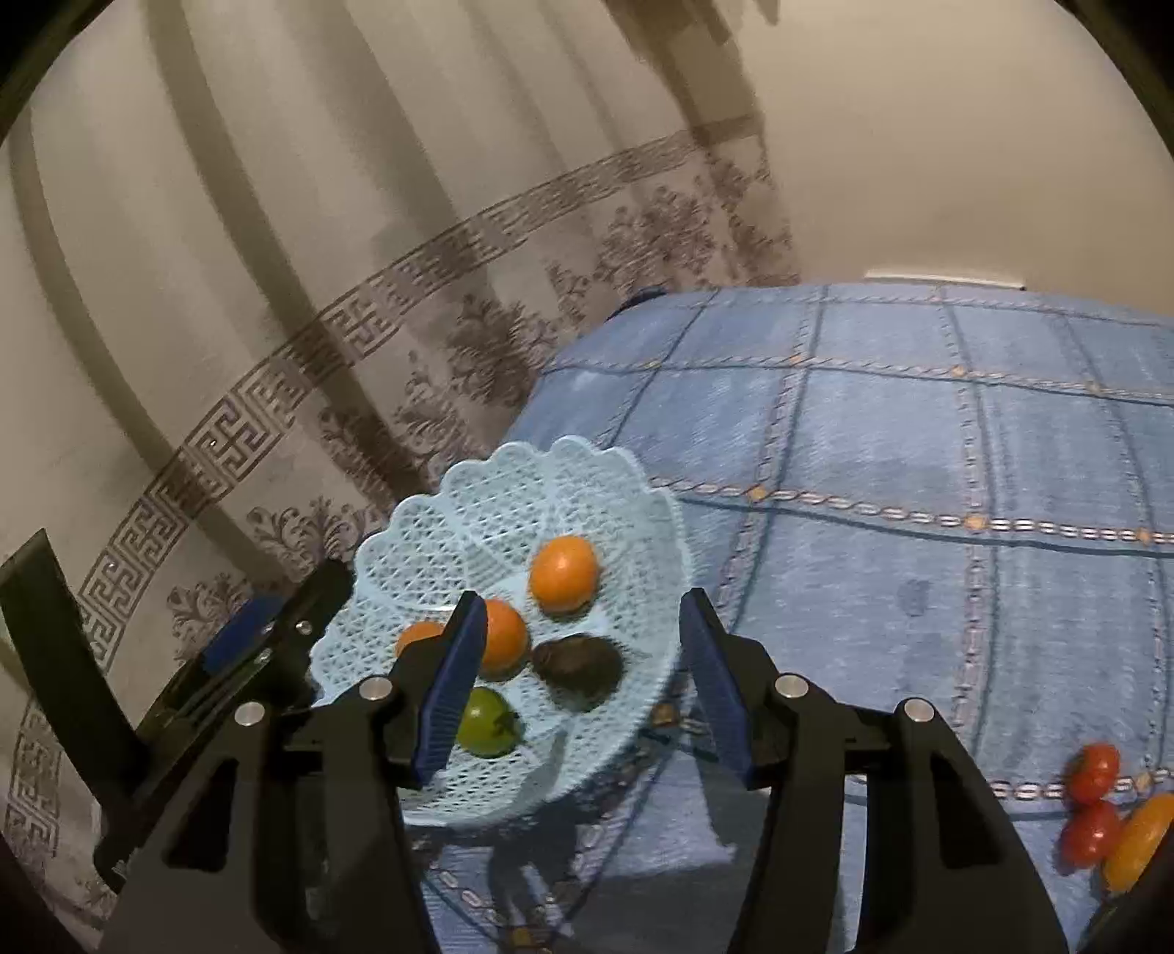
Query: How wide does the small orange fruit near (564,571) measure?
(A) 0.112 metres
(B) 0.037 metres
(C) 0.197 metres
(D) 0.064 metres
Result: B
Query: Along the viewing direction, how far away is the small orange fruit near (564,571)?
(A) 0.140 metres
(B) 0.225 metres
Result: B
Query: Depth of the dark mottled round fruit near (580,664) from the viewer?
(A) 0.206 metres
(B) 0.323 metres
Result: A
